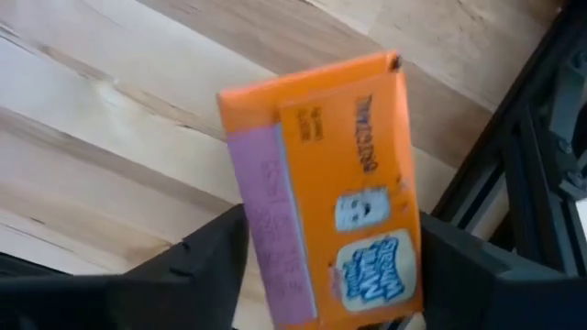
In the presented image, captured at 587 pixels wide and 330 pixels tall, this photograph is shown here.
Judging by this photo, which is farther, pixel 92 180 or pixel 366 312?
pixel 92 180

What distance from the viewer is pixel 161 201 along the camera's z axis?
19.2 cm

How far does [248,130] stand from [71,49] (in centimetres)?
15.9

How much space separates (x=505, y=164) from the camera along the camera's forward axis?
17.2 centimetres

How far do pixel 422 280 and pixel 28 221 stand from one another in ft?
0.774

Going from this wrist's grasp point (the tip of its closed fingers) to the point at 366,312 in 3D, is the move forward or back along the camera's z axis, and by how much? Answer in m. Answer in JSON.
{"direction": "back", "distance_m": 0.026}

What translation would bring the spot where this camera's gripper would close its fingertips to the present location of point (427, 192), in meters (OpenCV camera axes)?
(0.078, 0.000, 0.092)

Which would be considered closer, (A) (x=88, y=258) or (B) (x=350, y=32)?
(B) (x=350, y=32)

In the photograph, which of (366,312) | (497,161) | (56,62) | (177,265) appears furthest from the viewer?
(497,161)

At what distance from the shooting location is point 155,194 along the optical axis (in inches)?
7.50

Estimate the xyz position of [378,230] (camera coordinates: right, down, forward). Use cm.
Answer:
(2.1, 1.7, 7.7)

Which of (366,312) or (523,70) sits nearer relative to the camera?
(366,312)

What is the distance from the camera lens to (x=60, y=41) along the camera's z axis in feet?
0.536

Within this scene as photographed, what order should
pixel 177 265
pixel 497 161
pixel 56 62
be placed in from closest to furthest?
pixel 177 265 → pixel 56 62 → pixel 497 161

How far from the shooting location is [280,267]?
0.079 meters

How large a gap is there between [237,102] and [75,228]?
191 millimetres

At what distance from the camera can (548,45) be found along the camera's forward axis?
176 millimetres

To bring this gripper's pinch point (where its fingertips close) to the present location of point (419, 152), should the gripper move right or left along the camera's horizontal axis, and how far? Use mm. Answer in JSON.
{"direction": "right", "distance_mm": 69}

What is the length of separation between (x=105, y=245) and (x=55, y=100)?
96 millimetres

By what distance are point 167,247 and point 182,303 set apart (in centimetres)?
16.1

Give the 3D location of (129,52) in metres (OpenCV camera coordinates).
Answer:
(-0.096, -0.064, 0.167)

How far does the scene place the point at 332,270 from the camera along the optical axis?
0.079m

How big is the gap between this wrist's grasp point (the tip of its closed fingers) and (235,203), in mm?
101

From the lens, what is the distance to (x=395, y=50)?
176 mm

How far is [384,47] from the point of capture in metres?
0.175

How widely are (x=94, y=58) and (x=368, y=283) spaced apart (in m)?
0.185

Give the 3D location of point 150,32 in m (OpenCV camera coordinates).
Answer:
(-0.083, -0.075, 0.165)
